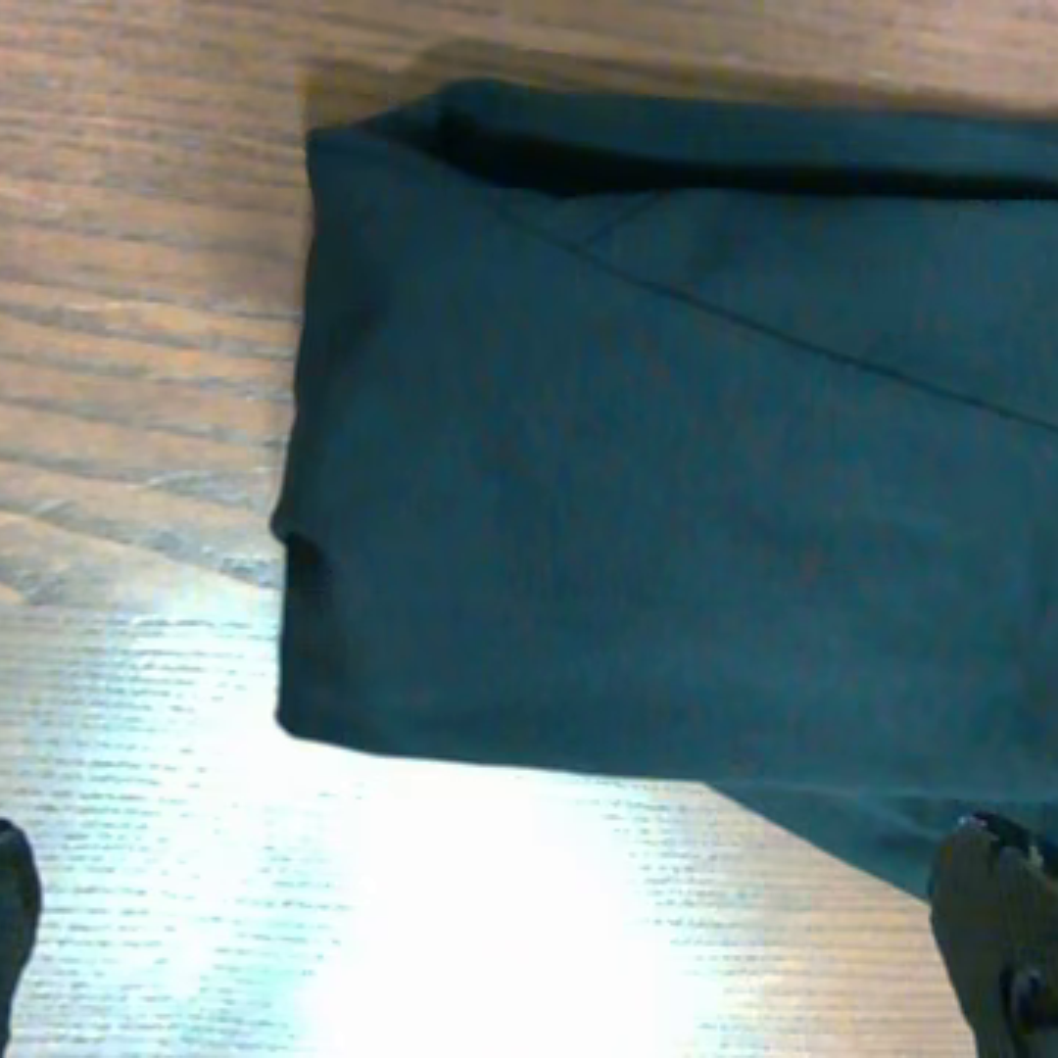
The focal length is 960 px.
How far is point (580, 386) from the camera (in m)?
0.222
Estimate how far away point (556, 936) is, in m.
0.253
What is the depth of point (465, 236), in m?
0.214
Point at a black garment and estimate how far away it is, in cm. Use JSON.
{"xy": [850, 495], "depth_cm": 23.2}
